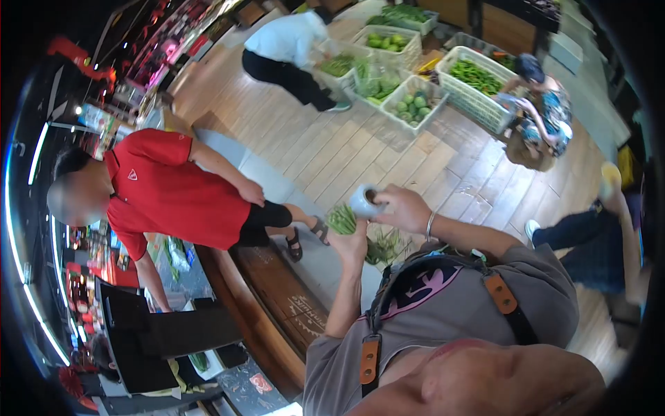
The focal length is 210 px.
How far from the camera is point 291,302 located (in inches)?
48.96

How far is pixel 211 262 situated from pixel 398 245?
110.6 cm

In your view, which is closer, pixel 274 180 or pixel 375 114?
pixel 375 114

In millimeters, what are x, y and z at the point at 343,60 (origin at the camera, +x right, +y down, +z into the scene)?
(92, -1510, 1740)

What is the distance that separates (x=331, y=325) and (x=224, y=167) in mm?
639

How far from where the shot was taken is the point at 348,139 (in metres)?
1.745

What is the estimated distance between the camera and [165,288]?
45.38 inches

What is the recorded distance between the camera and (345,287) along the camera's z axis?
1.263 feet

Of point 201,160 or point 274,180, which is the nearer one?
point 201,160

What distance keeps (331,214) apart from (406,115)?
4.896ft

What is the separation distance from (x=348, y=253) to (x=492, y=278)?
0.804ft

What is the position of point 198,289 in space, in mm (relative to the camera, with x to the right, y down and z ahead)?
(-748, 427, 955)

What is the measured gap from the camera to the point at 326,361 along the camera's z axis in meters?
0.257

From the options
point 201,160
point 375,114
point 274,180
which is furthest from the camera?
point 274,180

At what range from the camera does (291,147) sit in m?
2.016

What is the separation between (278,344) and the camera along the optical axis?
816mm

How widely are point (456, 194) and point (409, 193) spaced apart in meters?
1.196

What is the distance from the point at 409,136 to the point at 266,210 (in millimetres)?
1225

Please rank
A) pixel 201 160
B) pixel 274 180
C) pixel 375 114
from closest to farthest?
pixel 201 160 < pixel 375 114 < pixel 274 180

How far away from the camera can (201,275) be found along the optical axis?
0.967 m

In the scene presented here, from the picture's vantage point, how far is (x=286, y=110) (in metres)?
2.174

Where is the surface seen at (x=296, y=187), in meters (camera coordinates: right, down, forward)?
(-0.326, -0.215, 1.824)
